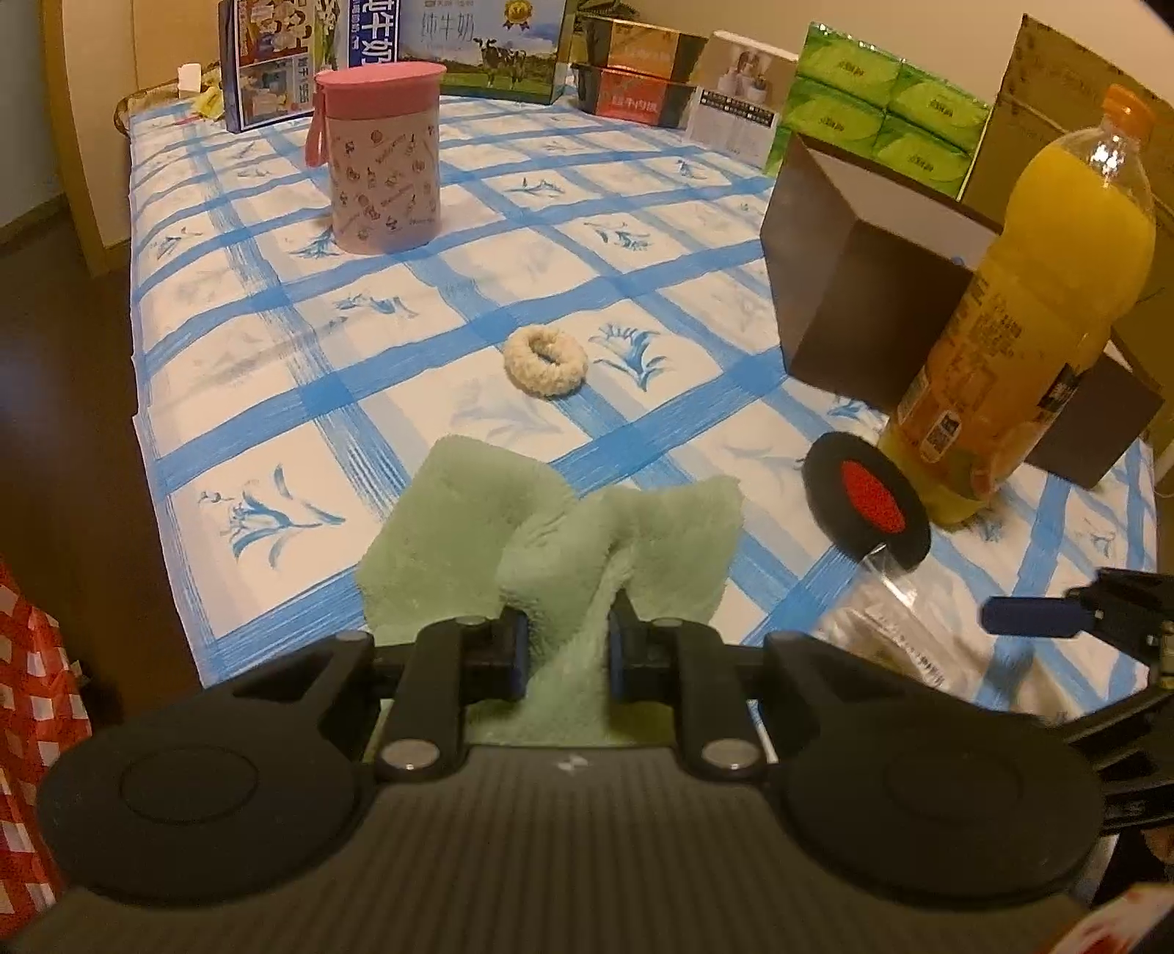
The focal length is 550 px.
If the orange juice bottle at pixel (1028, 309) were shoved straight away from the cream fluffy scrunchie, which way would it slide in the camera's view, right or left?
right
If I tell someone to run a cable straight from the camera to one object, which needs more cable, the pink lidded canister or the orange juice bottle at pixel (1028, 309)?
the pink lidded canister
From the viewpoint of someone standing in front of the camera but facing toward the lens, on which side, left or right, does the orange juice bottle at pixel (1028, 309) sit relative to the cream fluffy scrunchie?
left
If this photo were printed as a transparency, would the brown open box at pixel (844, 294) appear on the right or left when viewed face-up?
right
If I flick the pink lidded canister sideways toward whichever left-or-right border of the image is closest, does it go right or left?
left
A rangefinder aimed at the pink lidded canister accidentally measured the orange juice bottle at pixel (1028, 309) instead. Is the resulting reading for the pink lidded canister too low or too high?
too low
